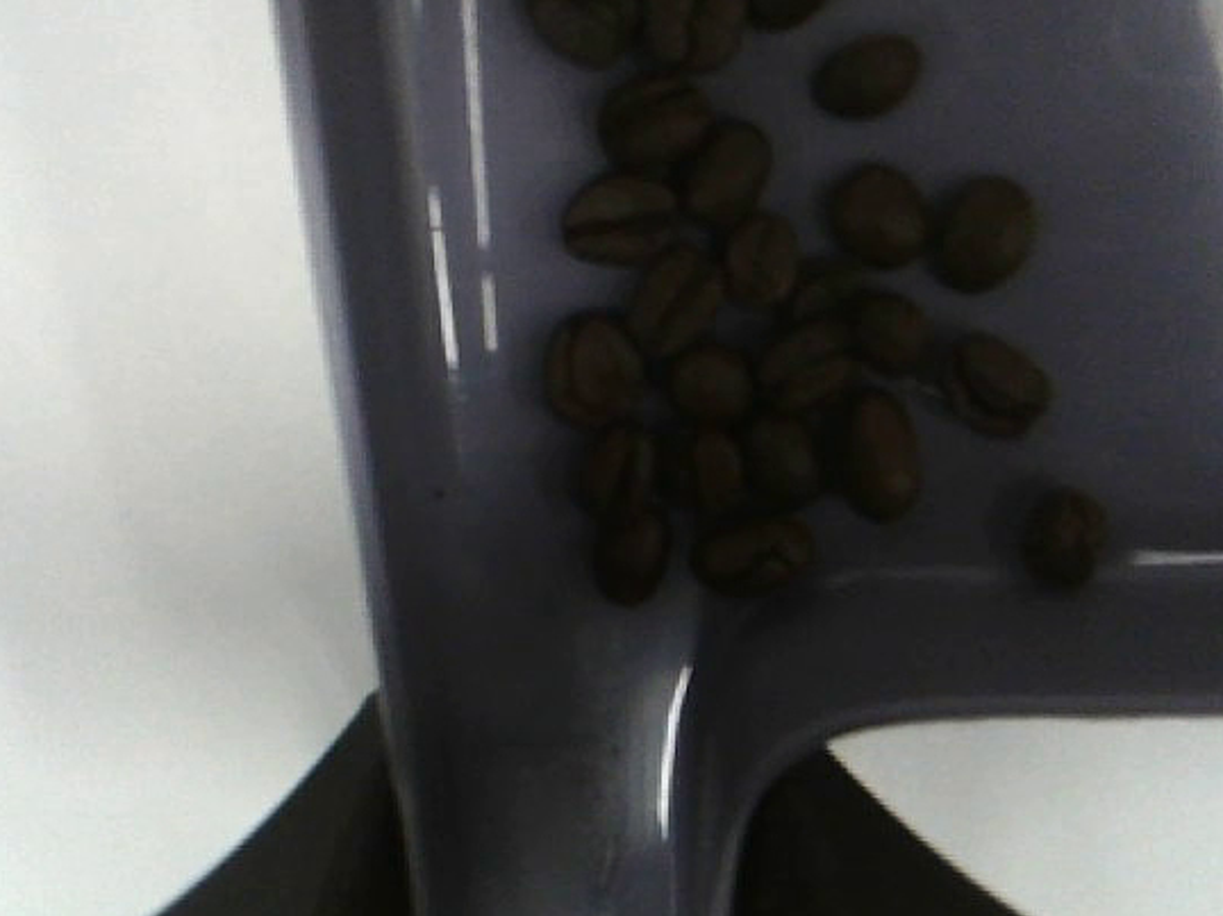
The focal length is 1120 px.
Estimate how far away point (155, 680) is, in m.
0.133
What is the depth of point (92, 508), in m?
0.125
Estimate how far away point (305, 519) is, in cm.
12.1
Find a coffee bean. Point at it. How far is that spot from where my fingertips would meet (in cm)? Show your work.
Where the fingertips would meet: at (565, 770), depth: about 12.1 cm
Coffee bean: at (619, 219), depth: about 10.1 cm
Forward = object depth - fingertip depth = 10.1 - 12.1 = -2.0 cm
Right of the fingertips: about 0.5 cm
Down from the fingertips: about -5.5 cm
Total distance = sqrt(forward^2 + right^2 + down^2) = sqrt((-2.0)^2 + 0.5^2 + (-5.5)^2) = 5.9 cm
